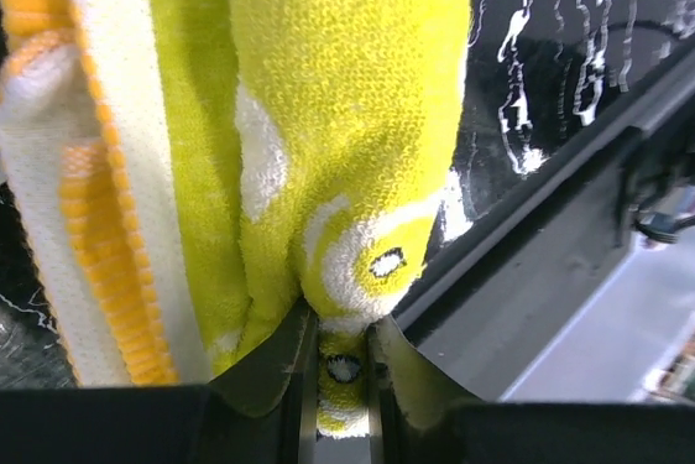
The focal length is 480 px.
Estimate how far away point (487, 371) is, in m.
0.302
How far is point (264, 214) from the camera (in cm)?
11.2
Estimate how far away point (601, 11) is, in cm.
22.8
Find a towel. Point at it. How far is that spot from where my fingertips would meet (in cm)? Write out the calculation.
Where the fingertips would meet: at (344, 310), depth ≈ 14.9 cm
Towel: at (223, 123), depth ≈ 10.8 cm
Ahead = object depth - fingertip depth = 10.8 - 14.9 = -4.1 cm
Right of the fingertips ≈ -2.7 cm
Down from the fingertips ≈ -4.7 cm
Distance = √(ahead² + right² + down²) = √((-4.1)² + (-2.7)² + (-4.7)²) = 6.8 cm
